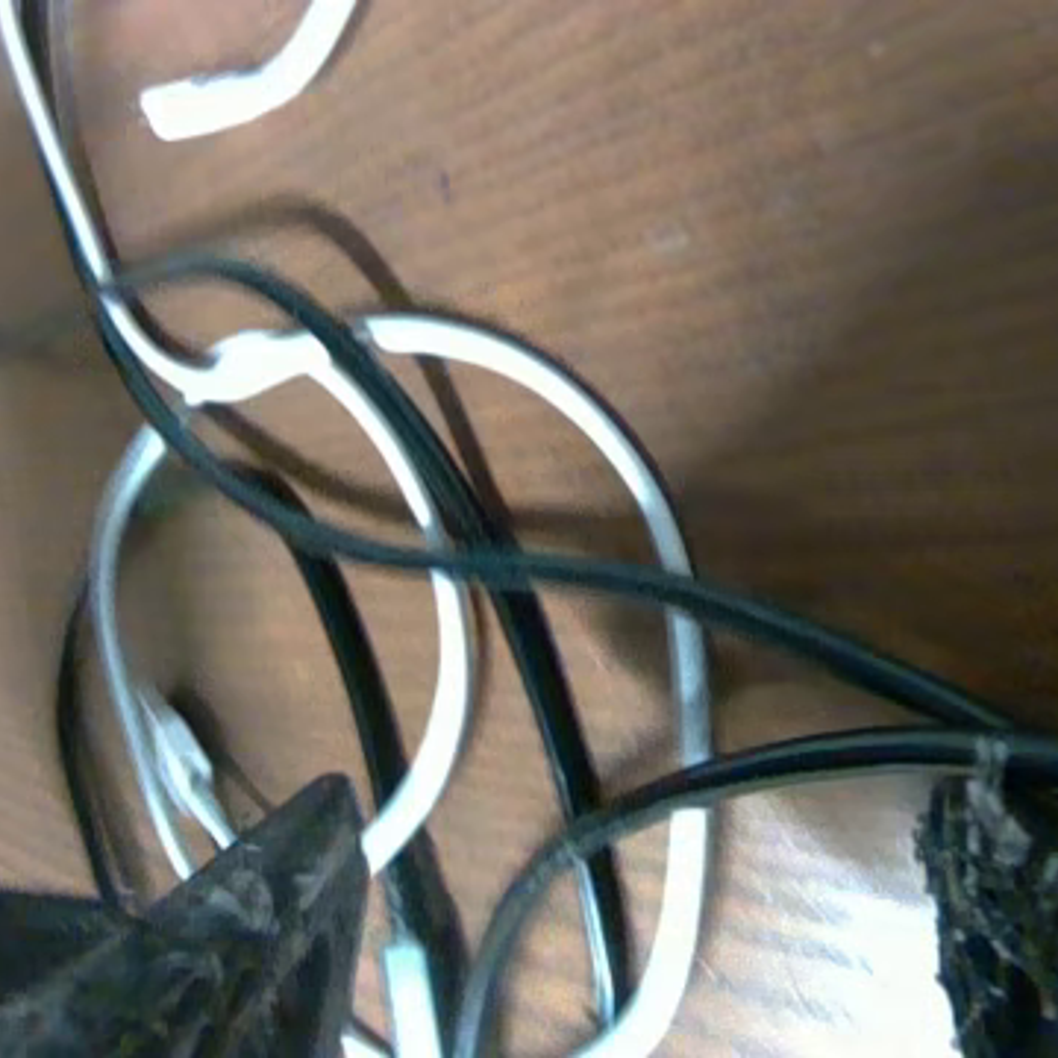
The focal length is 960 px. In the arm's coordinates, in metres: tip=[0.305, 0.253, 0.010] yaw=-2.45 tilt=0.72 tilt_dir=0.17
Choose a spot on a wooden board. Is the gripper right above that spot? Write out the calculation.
Wooden board: at (1053, 292)
Where the gripper would land: (741, 808)
Offset right in the picture ≈ 0.032 m
Offset up in the picture ≈ 0.056 m
Picture right, in the arm's axes = (cos(yaw), sin(yaw)) = (cos(-2.45), sin(-2.45)) = (-0.770, -0.638)
Picture up, in the arm's axes = (-sin(yaw), cos(yaw)) = (0.638, -0.770)
Move = offset right × picture right + offset up × picture up = 0.032 × (-0.770, -0.638) + 0.056 × (0.638, -0.770) = (0.011, -0.064) m
New position = tip + move = (0.305, 0.253) + (0.011, -0.064) = (0.316, 0.189) m
Length of the move = √(0.011² + (-0.064)²) = 0.065 m
Lined up (within 0.02 m)? 0.065 ≥ 0.02, so no
